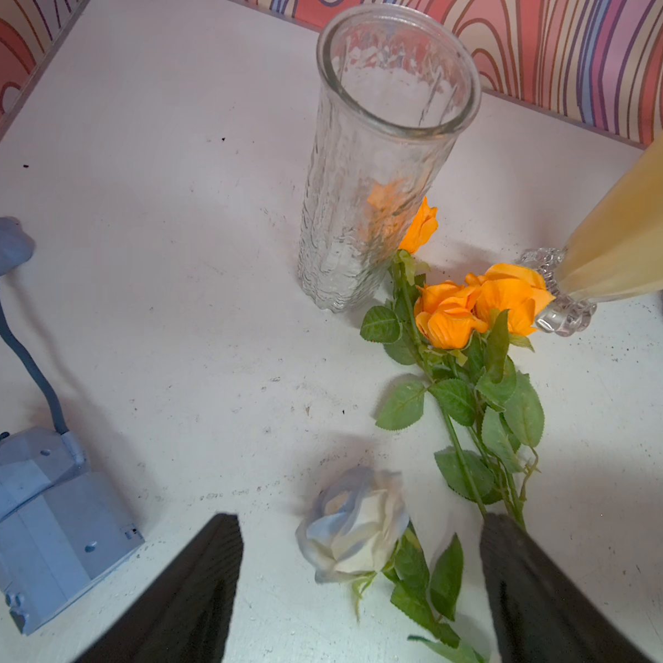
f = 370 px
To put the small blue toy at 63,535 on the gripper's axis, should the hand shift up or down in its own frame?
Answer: down
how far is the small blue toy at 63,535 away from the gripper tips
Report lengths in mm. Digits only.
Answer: 198
